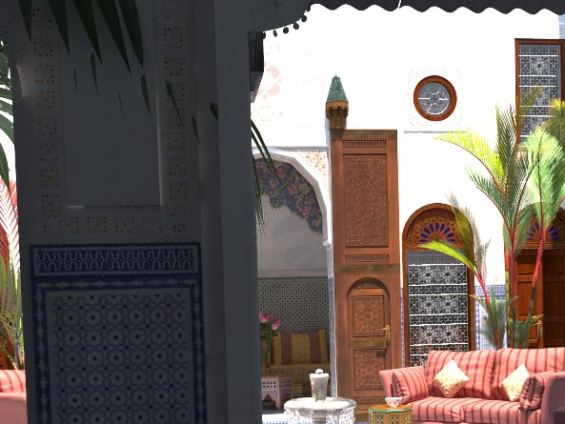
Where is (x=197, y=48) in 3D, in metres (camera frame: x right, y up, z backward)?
(-0.24, 0.45, -2.50)

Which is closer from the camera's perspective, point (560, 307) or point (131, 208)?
point (131, 208)

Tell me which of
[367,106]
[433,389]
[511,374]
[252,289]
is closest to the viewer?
[252,289]

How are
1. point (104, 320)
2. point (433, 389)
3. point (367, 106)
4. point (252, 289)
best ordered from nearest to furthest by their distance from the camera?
point (252, 289)
point (104, 320)
point (433, 389)
point (367, 106)

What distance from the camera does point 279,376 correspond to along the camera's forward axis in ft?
25.4

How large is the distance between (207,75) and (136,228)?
480 mm

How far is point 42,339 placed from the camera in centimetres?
233

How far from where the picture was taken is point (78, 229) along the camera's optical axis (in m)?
2.38

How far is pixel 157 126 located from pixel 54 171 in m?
0.31

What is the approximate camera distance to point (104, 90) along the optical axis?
243 centimetres

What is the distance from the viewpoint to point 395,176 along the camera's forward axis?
285 inches

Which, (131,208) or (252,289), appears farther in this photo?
(131,208)

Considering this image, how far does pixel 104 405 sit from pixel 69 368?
0.47ft

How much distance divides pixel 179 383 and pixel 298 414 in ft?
7.28

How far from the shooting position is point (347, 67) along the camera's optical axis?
290 inches

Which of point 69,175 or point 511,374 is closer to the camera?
point 69,175

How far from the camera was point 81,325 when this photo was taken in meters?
2.35

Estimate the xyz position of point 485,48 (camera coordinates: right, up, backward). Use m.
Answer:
(1.76, 1.39, -7.54)

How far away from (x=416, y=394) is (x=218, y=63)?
4.33m

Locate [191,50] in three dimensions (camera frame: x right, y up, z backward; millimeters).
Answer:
(-257, 444, -2483)

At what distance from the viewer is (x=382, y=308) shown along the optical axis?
23.3 ft

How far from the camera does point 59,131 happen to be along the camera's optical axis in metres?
2.41

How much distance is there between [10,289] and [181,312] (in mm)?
3663
